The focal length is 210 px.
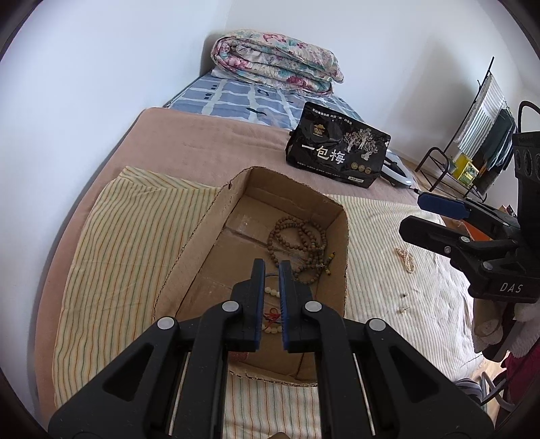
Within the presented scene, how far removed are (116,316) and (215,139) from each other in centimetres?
40.6

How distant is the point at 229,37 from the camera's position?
2.410 ft

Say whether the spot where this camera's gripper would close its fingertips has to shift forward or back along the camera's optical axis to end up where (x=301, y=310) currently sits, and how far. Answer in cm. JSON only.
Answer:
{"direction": "back", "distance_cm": 5.4}

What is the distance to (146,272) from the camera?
215mm

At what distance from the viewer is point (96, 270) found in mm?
188

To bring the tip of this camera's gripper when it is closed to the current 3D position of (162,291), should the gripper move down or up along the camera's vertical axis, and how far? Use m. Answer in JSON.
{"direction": "down", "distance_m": 0.033}

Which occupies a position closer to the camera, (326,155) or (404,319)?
(404,319)

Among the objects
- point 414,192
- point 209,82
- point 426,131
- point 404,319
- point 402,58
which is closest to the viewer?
point 404,319

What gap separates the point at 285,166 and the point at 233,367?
1.307 ft

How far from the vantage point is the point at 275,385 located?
0.174 m

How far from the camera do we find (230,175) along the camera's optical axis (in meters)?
0.379

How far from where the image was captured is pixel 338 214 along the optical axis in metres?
0.316

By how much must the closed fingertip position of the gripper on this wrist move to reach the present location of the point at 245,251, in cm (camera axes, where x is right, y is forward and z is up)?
(-3.4, 14.7, -1.6)

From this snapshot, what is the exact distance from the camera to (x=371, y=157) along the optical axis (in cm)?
45.1

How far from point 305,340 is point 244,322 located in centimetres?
2.5

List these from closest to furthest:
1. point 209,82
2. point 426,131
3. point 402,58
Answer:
point 209,82
point 402,58
point 426,131

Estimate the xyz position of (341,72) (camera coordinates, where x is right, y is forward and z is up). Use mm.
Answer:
(399, 937, 800)

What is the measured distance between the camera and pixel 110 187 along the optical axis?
0.267 m

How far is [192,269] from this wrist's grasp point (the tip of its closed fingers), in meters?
0.125

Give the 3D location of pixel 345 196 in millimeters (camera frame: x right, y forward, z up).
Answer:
(161, 431, 38)

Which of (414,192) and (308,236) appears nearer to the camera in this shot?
(308,236)

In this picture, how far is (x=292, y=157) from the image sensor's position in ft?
1.492

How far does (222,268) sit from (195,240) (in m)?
0.062

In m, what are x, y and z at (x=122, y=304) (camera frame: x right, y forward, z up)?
(-0.171, 0.179, -0.105)

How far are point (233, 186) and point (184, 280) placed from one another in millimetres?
142

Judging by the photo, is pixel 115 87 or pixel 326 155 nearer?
pixel 115 87

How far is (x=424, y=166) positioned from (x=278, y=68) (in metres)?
2.007
